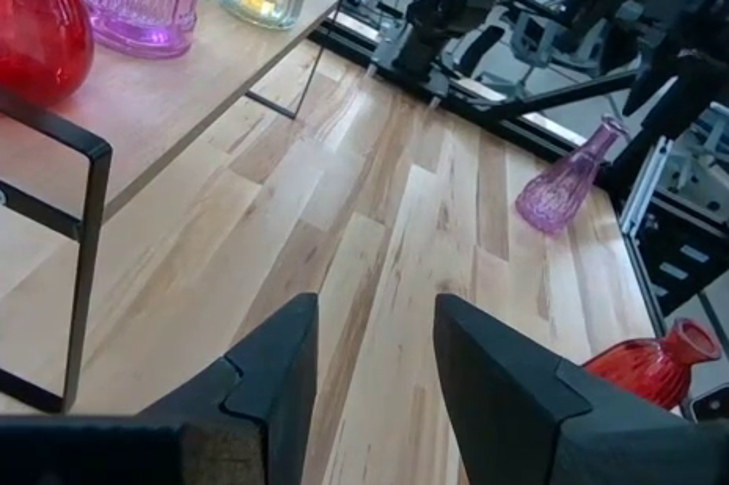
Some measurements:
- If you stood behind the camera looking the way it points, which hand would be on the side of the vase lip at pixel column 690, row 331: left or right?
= right
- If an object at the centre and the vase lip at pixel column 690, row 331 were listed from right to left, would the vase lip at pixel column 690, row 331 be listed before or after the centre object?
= before
